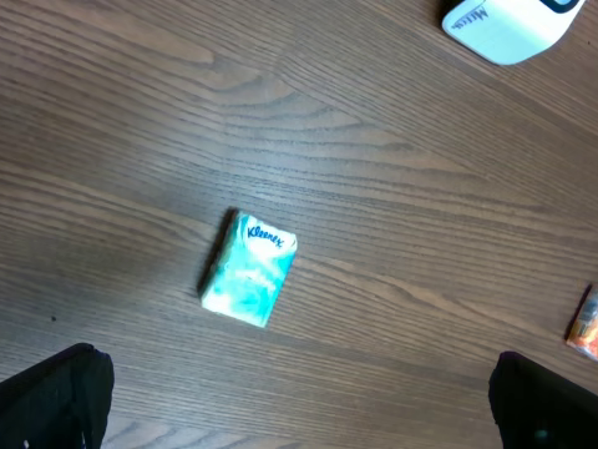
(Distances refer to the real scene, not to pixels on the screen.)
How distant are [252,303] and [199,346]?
0.202 feet

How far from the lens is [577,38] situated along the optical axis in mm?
421

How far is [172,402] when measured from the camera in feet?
1.041

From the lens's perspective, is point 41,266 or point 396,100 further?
point 396,100

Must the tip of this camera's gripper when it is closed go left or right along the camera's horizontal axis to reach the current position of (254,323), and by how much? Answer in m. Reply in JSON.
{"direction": "left", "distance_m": 0.032}

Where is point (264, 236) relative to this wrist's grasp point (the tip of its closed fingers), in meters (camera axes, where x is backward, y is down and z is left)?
(-0.203, -0.025, 0.024)

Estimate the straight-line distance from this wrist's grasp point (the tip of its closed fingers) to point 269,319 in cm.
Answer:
24.7

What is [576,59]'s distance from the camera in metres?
0.424

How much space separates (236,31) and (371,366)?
0.308m

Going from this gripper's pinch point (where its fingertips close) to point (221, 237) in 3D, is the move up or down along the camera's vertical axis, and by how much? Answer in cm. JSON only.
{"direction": "up", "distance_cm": 2.3}

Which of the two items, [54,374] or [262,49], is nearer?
[54,374]

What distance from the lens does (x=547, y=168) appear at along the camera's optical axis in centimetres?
42.5

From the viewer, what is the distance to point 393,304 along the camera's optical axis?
1.234 feet

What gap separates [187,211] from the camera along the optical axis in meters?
0.306

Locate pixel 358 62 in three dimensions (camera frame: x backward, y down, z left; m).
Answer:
(-0.341, -0.136, -0.050)

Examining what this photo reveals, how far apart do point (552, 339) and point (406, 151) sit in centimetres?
28.4

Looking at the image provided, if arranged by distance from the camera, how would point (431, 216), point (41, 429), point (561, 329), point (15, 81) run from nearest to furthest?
point (41, 429) → point (15, 81) → point (431, 216) → point (561, 329)

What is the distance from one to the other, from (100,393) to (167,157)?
225 millimetres

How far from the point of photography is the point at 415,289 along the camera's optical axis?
383 millimetres

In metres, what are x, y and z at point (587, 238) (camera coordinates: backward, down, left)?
(-0.456, 0.016, -0.326)

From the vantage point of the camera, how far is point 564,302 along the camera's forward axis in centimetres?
45.4

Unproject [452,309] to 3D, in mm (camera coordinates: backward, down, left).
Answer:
(-401, 84, -152)

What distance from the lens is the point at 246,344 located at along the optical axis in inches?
13.10

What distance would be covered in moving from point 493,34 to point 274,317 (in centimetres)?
30.3

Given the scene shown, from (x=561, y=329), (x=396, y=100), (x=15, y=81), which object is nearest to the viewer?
(x=15, y=81)

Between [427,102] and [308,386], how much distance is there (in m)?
0.275

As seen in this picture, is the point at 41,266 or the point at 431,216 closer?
the point at 41,266
